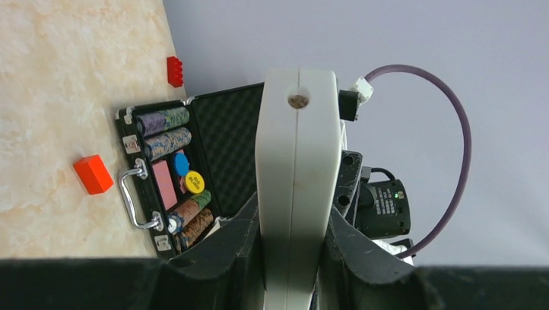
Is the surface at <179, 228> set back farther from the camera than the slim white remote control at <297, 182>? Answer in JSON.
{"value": true}
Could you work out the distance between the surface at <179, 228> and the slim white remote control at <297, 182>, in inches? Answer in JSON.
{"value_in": 22.9}
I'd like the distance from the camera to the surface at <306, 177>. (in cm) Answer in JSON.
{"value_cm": 8.3}
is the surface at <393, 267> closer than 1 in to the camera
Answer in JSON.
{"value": false}
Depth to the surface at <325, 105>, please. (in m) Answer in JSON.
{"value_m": 0.086}
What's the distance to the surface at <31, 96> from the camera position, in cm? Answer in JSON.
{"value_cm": 42.3}
